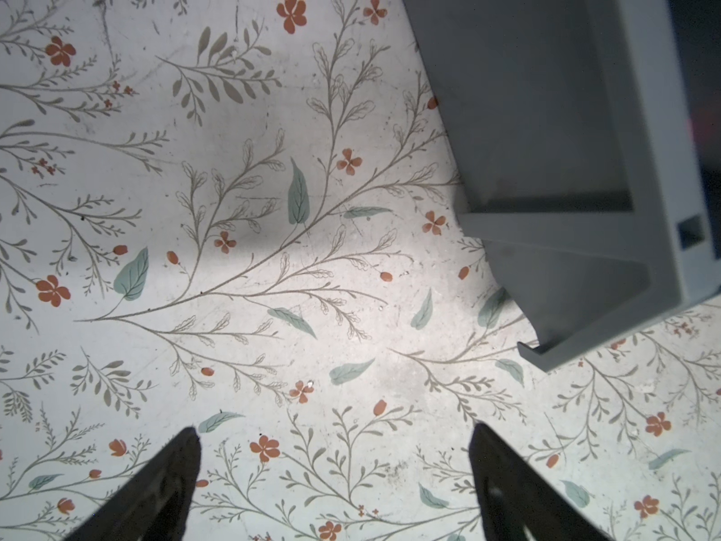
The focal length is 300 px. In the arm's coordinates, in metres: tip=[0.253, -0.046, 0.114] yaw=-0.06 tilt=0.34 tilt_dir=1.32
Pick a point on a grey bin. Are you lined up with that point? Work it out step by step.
Grey bin: pixel (613, 224)
Going straight down, the gripper lands at: (319, 330)
Offset right in the image ~ 0.080 m
Offset up in the image ~ 0.063 m
Image right, in the arm's axes = (cos(yaw), sin(yaw)) = (cos(-0.06), sin(-0.06)) = (0.998, -0.060)
Image up, in the arm's axes = (-sin(yaw), cos(yaw)) = (0.060, 0.998)
Move = offset right * image right + offset up * image up = 0.080 * (0.998, -0.060) + 0.063 * (0.060, 0.998) = (0.084, 0.058) m
Target = tip + move = (0.253, -0.046) + (0.084, 0.058) = (0.337, 0.012) m
Distance to move = sqrt(0.084**2 + 0.058**2) = 0.102 m
Lined up (within 0.02 m)? 0.102 >= 0.02, so no
